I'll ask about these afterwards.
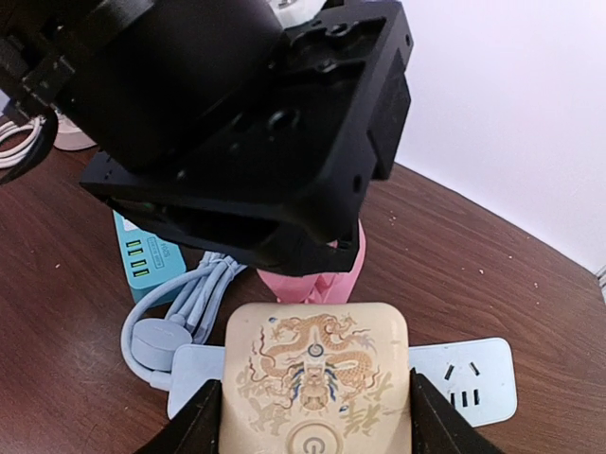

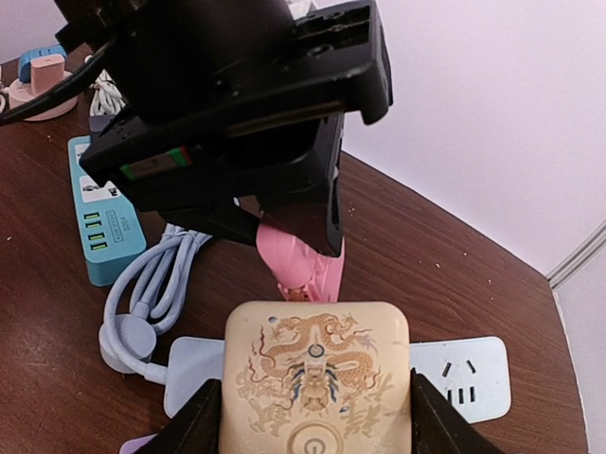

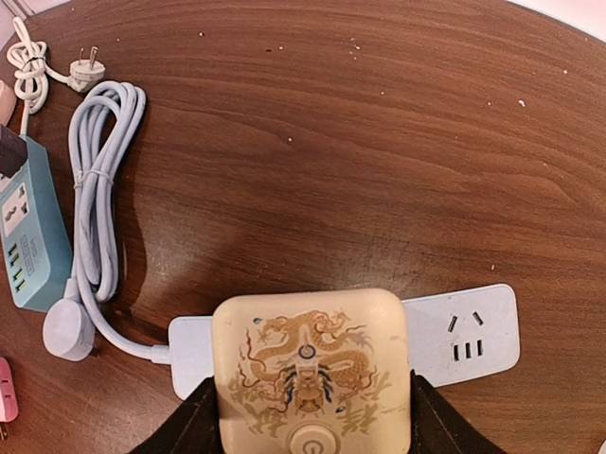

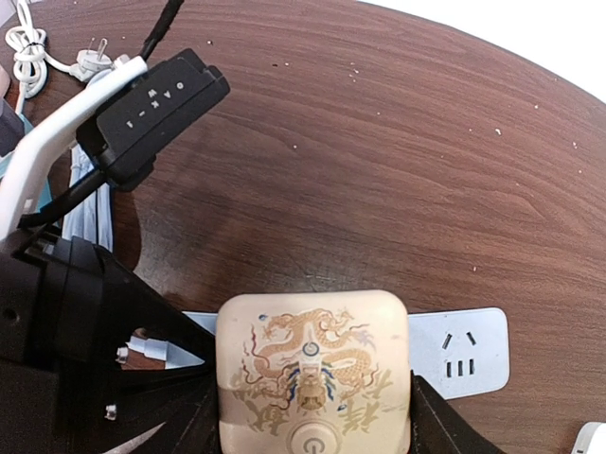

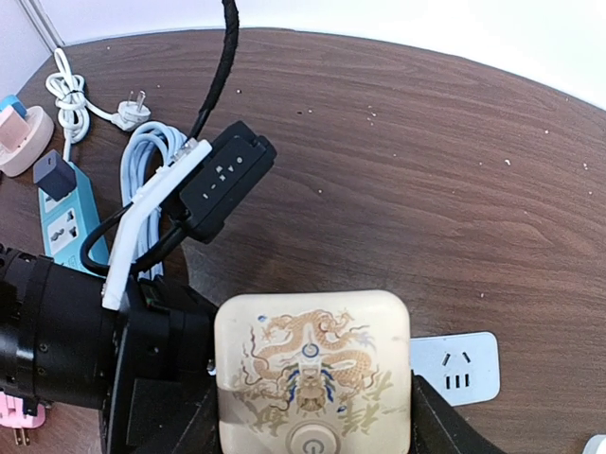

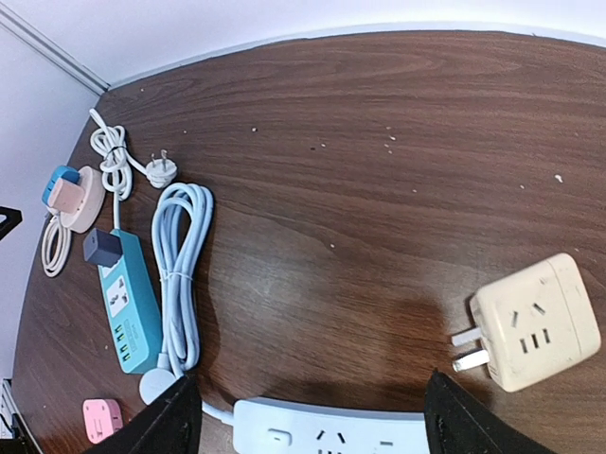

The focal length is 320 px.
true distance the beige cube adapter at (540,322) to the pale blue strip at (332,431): 13 cm
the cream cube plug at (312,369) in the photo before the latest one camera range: 8 cm
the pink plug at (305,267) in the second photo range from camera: 13 cm
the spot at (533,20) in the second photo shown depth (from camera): 33 cm
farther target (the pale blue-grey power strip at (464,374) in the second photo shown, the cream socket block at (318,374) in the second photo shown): the pale blue-grey power strip
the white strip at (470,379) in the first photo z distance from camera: 13 cm
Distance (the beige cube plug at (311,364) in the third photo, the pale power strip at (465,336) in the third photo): 9 cm
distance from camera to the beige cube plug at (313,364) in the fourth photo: 8 cm
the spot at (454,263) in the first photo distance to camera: 37 cm
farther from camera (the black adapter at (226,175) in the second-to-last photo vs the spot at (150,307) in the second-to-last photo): the black adapter at (226,175) in the second-to-last photo
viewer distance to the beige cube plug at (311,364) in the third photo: 8 cm
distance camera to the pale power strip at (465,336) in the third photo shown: 13 cm
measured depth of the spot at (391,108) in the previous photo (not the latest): 29 cm
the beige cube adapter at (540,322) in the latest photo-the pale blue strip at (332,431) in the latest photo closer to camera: the beige cube adapter
